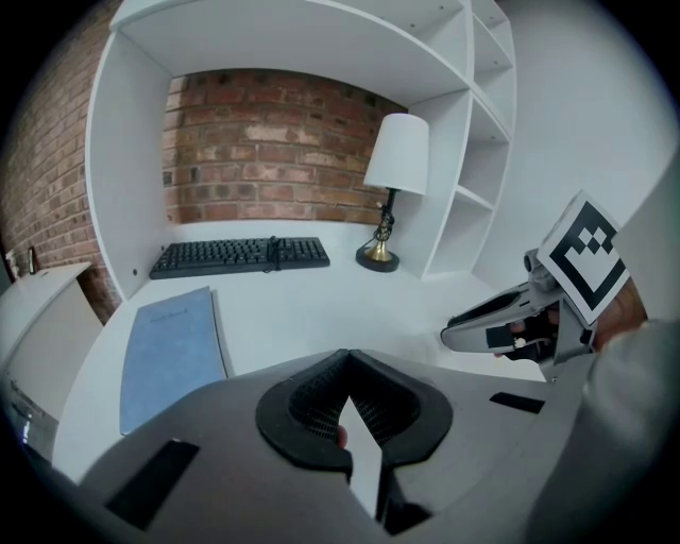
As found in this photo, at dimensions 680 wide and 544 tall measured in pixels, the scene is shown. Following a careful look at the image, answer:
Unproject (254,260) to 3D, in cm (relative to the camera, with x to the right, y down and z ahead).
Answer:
(-19.6, -2.1, 32.6)

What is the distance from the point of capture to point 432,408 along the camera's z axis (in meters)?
0.042

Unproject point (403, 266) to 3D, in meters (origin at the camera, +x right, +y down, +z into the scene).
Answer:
(0.180, -0.013, 0.474)

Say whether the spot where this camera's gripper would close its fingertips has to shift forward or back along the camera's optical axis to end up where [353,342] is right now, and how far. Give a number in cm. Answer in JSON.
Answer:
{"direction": "forward", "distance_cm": 10.8}

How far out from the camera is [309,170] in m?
0.448

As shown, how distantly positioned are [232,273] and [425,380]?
377mm

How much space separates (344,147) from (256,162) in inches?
10.81

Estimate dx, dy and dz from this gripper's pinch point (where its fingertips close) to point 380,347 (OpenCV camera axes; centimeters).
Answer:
(4.4, 5.7, 10.5)

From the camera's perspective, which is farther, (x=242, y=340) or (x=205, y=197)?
(x=205, y=197)

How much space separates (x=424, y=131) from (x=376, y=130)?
0.823ft

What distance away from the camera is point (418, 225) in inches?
16.13

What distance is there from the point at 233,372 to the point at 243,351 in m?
0.031

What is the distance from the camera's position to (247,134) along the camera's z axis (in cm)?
33.1

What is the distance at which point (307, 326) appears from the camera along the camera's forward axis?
23.1 centimetres

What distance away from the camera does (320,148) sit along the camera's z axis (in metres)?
0.422

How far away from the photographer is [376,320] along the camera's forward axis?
0.263m

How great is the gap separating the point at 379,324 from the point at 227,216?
1.725 feet

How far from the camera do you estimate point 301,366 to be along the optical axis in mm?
79

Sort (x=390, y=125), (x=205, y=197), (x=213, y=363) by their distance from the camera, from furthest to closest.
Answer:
(x=205, y=197) > (x=390, y=125) > (x=213, y=363)

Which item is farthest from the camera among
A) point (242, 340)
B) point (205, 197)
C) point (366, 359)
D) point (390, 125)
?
point (205, 197)

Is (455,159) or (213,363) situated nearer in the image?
(213,363)

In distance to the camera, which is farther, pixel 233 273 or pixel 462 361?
pixel 233 273

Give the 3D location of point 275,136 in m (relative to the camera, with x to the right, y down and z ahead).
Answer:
(-0.196, -0.385, 0.363)

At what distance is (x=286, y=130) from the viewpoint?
0.363m

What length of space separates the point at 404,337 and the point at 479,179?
0.604m

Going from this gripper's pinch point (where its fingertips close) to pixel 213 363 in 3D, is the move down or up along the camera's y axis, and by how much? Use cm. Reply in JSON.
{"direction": "down", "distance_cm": 5.1}

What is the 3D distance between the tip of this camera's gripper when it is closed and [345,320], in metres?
0.147
